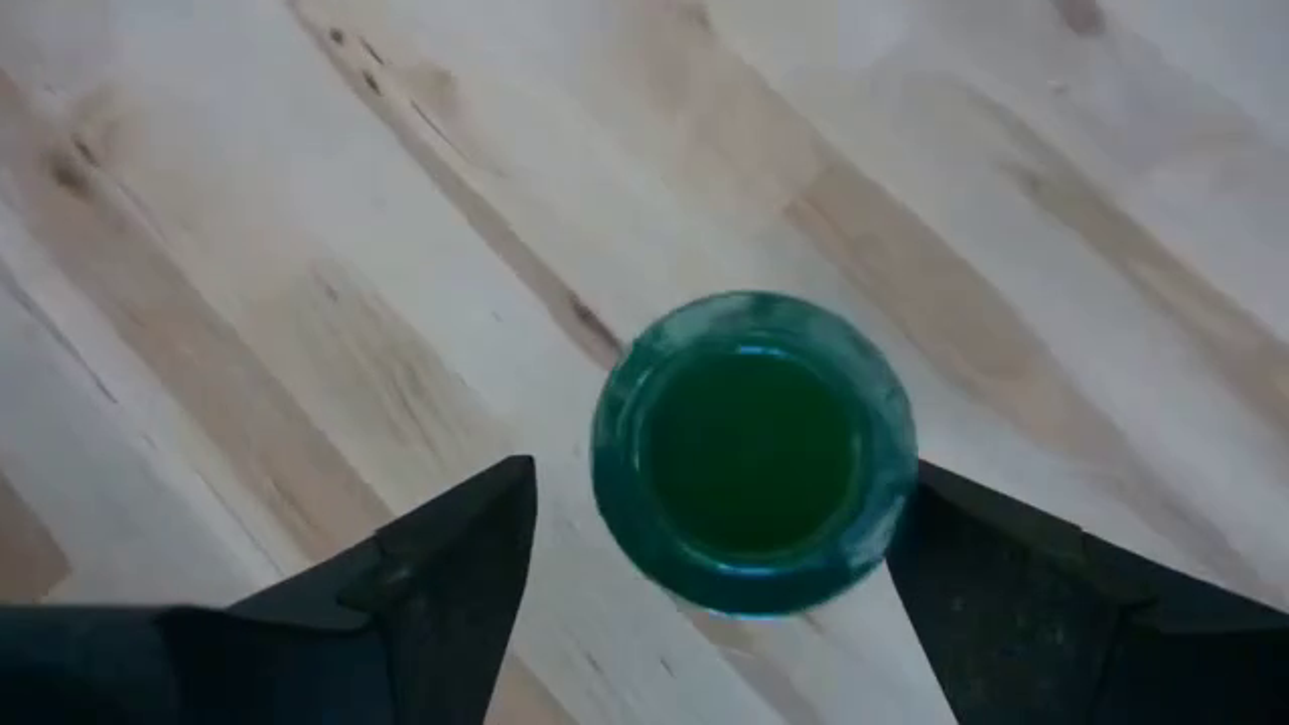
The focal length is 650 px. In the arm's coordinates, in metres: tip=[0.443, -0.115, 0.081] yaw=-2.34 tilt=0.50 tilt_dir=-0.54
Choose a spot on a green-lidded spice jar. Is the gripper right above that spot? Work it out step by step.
Green-lidded spice jar: pixel (752, 452)
Where the gripper would land: (708, 481)
Gap right in the picture ≈ 0.006 m
Gap up in the picture ≈ 0.005 m
Picture right, in the arm's axes = (cos(yaw), sin(yaw)) = (cos(-2.34), sin(-2.34)) = (-0.696, -0.718)
Picture up, in the arm's axes = (-sin(yaw), cos(yaw)) = (0.718, -0.696)
Move = gap right * picture right + gap up * picture up = 0.006 * (-0.696, -0.718) + 0.005 * (0.718, -0.696) = (-0.001, -0.008) m
New position = tip + move = (0.443, -0.115) + (-0.001, -0.008) = (0.442, -0.123) m
Distance to move = sqrt((-0.001)^2 + (-0.008)^2) = 0.008 m
Lined up (within 0.02 m)? 0.008 < 0.02, so yes
